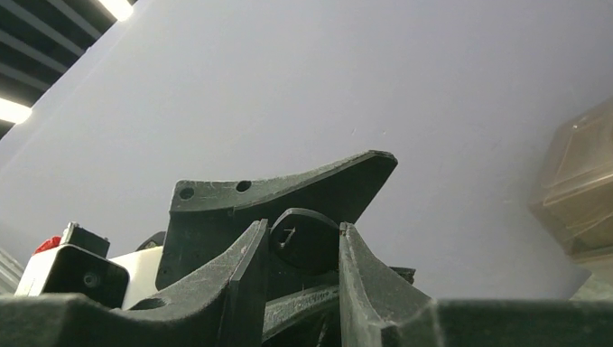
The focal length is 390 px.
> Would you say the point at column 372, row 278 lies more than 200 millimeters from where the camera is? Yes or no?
no
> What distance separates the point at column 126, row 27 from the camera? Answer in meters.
about 0.68 meters
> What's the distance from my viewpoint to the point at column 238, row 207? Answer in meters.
about 0.20 meters
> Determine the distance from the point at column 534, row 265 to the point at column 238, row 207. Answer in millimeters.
about 645 millimeters
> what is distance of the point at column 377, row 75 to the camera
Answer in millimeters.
about 669 millimeters
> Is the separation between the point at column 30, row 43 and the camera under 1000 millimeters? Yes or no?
no
